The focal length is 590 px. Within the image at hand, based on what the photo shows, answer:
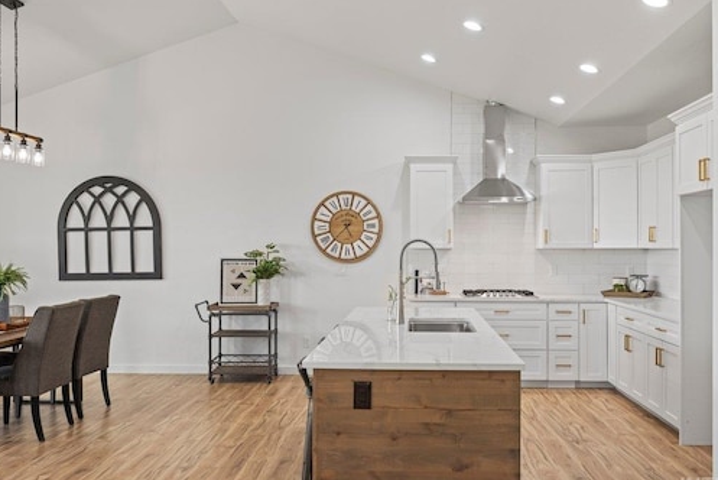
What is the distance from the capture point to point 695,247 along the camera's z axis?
12.9ft

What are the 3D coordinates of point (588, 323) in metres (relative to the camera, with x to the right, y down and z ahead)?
(2.23, 0.81, 5.60)

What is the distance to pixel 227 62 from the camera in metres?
6.78

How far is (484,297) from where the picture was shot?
19.1 feet

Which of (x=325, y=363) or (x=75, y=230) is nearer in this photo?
(x=325, y=363)

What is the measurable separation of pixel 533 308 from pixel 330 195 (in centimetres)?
252

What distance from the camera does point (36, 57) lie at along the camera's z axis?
20.0 ft

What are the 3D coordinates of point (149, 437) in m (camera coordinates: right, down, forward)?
(-1.52, 1.44, 4.37)

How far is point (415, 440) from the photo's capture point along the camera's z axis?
8.09ft

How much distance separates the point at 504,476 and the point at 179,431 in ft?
9.53

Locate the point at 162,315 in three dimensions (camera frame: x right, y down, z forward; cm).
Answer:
(-219, 85, 676)

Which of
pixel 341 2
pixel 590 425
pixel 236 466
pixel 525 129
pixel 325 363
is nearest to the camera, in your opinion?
pixel 325 363

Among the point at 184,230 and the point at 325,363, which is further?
the point at 184,230

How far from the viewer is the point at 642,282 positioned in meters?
5.65

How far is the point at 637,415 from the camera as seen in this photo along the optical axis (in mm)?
4693

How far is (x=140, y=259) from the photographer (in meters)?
6.76

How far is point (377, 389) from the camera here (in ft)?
8.18

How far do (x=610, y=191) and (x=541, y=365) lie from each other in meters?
1.83

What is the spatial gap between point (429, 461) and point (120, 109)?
19.1 feet

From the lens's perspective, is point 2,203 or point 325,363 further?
point 2,203

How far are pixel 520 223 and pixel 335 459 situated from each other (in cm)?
443

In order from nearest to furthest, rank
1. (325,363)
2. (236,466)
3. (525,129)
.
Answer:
(325,363) → (236,466) → (525,129)

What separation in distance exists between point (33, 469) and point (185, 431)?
3.40ft
